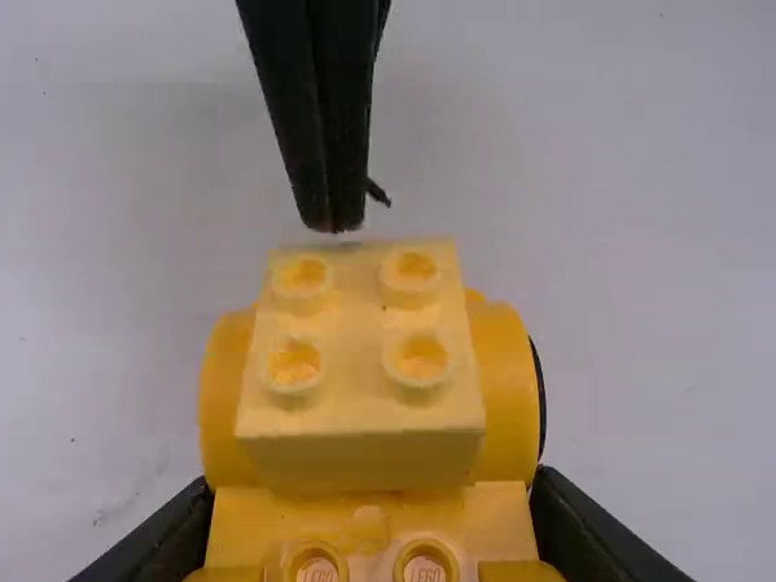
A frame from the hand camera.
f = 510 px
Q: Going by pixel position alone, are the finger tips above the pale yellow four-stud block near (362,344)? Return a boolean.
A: false
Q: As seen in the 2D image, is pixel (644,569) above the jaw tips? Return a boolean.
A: false
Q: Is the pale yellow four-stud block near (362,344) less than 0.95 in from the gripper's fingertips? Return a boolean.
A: false
